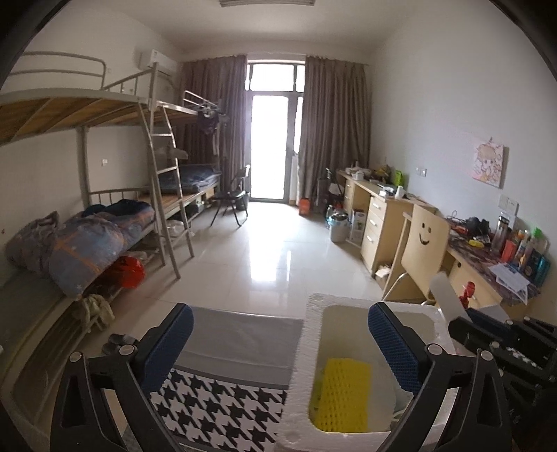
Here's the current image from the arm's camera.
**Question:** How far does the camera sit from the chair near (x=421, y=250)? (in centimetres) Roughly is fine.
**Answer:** About 101 centimetres

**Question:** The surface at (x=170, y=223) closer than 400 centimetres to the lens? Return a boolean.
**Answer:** True

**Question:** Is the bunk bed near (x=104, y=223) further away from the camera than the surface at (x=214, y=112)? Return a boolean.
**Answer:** False

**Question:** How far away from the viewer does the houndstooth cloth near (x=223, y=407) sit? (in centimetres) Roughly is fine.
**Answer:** About 23 centimetres

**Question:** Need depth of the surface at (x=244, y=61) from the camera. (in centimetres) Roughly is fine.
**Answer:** About 257 centimetres

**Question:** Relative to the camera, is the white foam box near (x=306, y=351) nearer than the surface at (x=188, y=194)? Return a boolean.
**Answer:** True

